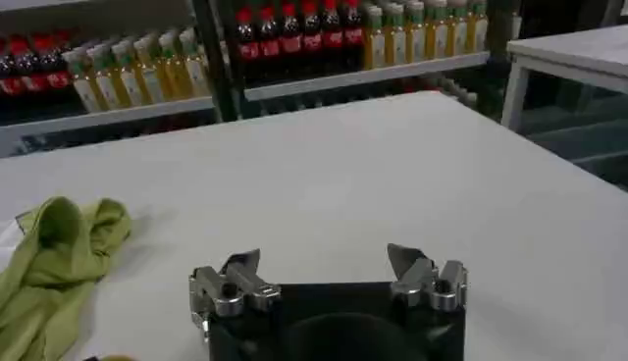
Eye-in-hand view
1. Please report how much more distance separates the camera from the surface at (400, 64) than from the surface at (144, 213). I need it in centimeters. A rough figure will do. Use a full sentence.
Along the optical axis, the surface at (400, 64) lies beyond the surface at (144, 213) by 75cm.
2. Please report how much more distance separates the camera from the surface at (176, 44) than from the surface at (393, 164). I need it in centimeters. A rough figure will do. Use a full sentence.
Along the optical axis, the surface at (176, 44) lies beyond the surface at (393, 164) by 62cm.
3. Please report how much more distance separates the camera from the surface at (100, 226) than from the surface at (488, 251). I need it in centimeters. A rough figure will do. Use a full sentence.
Along the optical axis, the surface at (100, 226) lies beyond the surface at (488, 251) by 7cm.
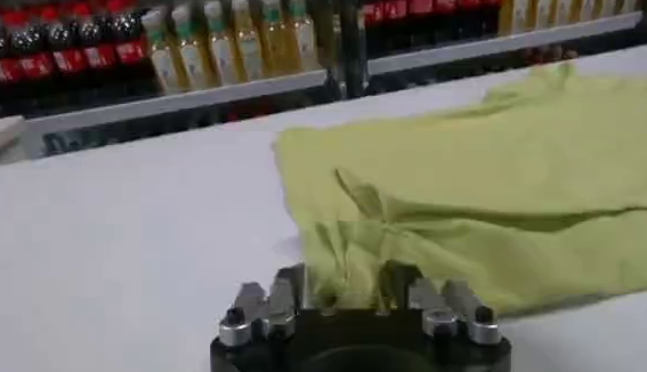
4. Please report how much more distance separates the camera from the surface at (623, 5) than from the surface at (81, 324). I need it in centimeters. A rough figure will do. Use a full sentence.
Along the optical axis, the surface at (623, 5) lies beyond the surface at (81, 324) by 90cm.
5. Please report how much more distance separates the camera from the surface at (453, 235) than from the surface at (77, 334). I need it in centimeters. A rough figure will do. Use a full sentence.
Along the optical axis, the surface at (453, 235) lies beyond the surface at (77, 334) by 4cm.
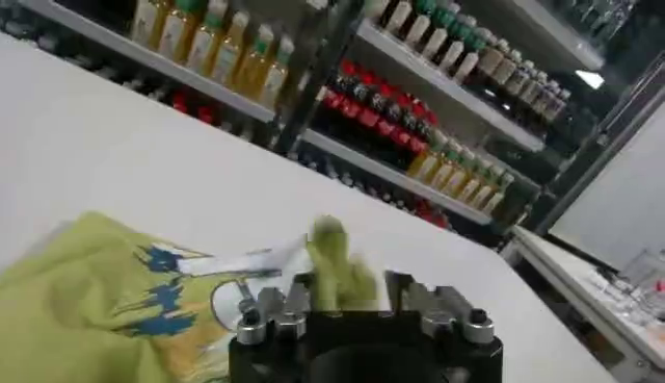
6. Please report how much more distance separates the camera from the surface at (601, 277) than from the surface at (575, 297). I need it in centimeters. A rough figure will do. Use a full sentence.
Along the optical axis, the surface at (601, 277) lies beyond the surface at (575, 297) by 28cm.
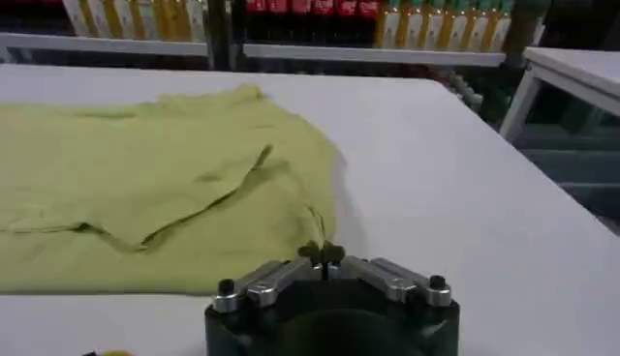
7. Please report how much more distance separates the camera from the surface at (456, 16) than from the surface at (56, 138). I need it in centimeters. A rough figure will do. Use a full sentence.
Along the optical axis, the surface at (456, 16) lies beyond the surface at (56, 138) by 65cm.
